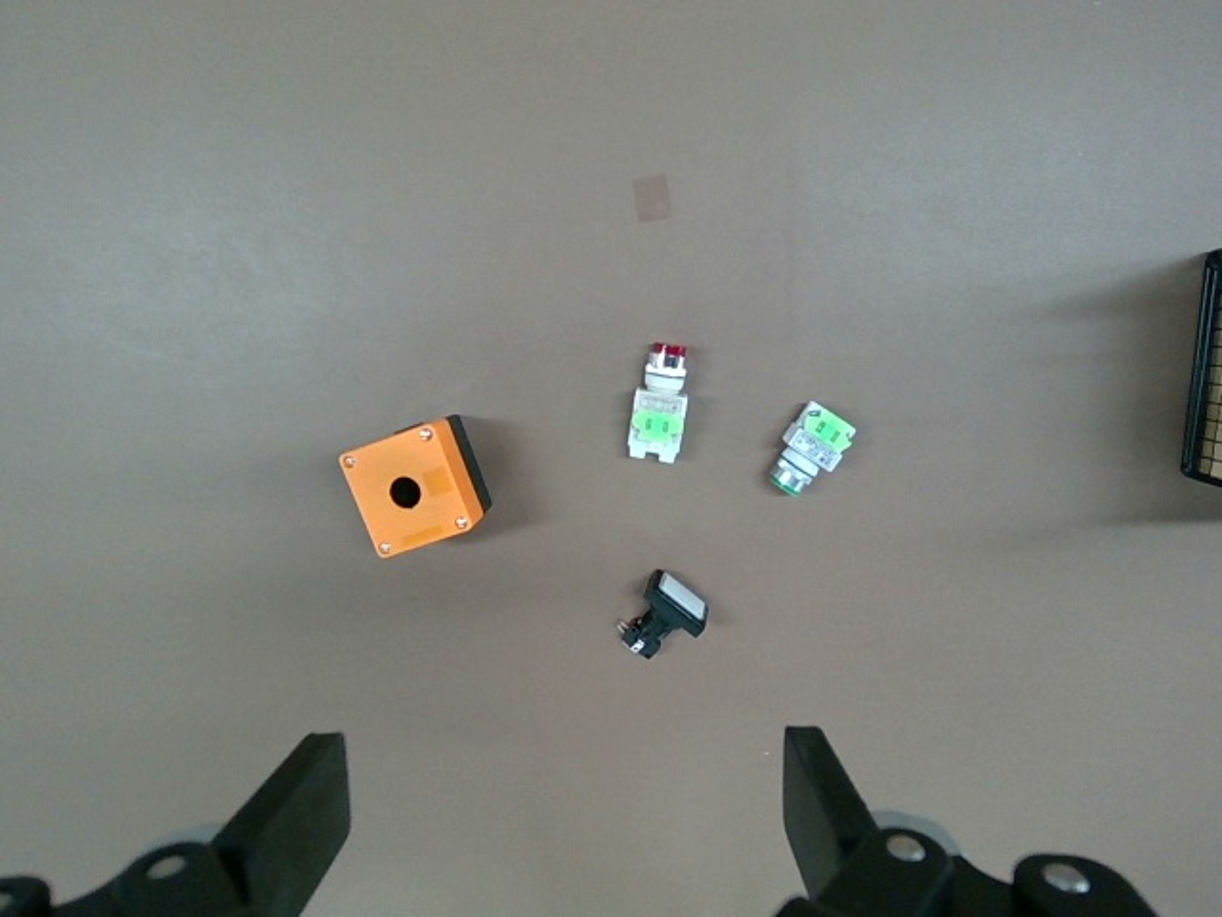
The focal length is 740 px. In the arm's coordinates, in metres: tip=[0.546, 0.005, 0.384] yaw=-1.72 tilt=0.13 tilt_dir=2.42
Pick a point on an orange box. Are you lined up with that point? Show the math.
Orange box: at (417, 486)
Spot straight below the gripper: (640, 450)
Error right in the picture ≈ -0.152 m
Error up in the picture ≈ -0.019 m
Picture right, in the arm's axes = (cos(yaw), sin(yaw)) = (cos(-1.72), sin(-1.72)) = (-0.149, -0.989)
Picture up, in the arm's axes = (-sin(yaw), cos(yaw)) = (0.989, -0.149)
Move = error right × picture right + error up × picture up = -0.152 × (-0.149, -0.989) + (-0.019) × (0.989, -0.149) = (0.004, 0.153) m
Goal = tip + move = (0.546, 0.005) + (0.004, 0.153) = (0.550, 0.158) m
Distance to move = √(0.004² + 0.153²) = 0.153 m
Lined up (within 0.02 m)? 0.153 ≥ 0.02, so no
